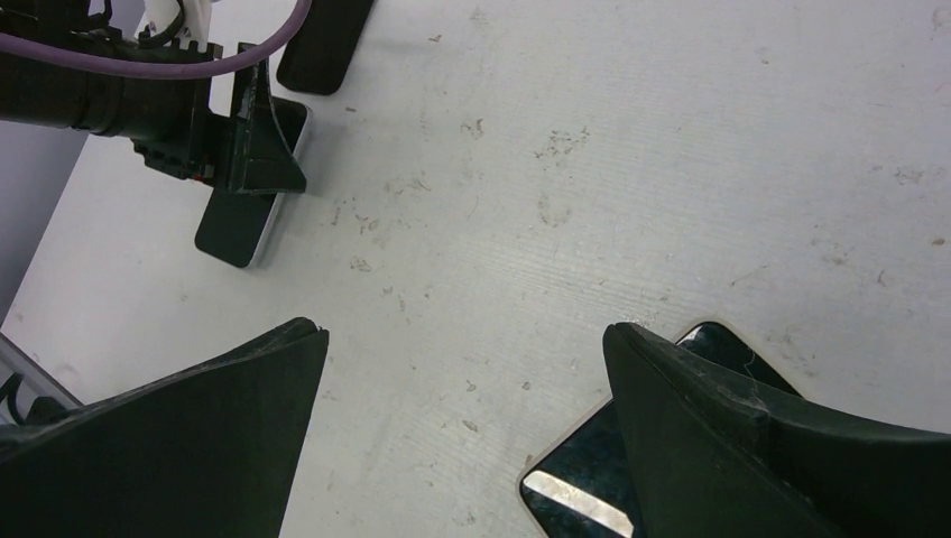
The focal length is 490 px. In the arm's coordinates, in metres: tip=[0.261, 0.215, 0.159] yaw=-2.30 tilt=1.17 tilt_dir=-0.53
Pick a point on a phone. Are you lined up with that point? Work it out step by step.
Phone: pixel (575, 484)
Where the gripper would land, going straight down: (577, 359)
Gap right in the picture ≈ -0.005 m
Gap up in the picture ≈ -0.070 m
Picture right, in the arm's axes = (cos(yaw), sin(yaw)) = (cos(-2.30), sin(-2.30)) = (-0.666, -0.746)
Picture up, in the arm's axes = (-sin(yaw), cos(yaw)) = (0.746, -0.666)
Move = gap right × picture right + gap up × picture up = -0.005 × (-0.666, -0.746) + (-0.070) × (0.746, -0.666) = (-0.049, 0.050) m
Target = tip + move = (0.261, 0.215) + (-0.049, 0.050) = (0.212, 0.265) m
Distance to move = √((-0.049)² + 0.050²) = 0.070 m
Lined up (within 0.02 m)? 0.070 ≥ 0.02, so no
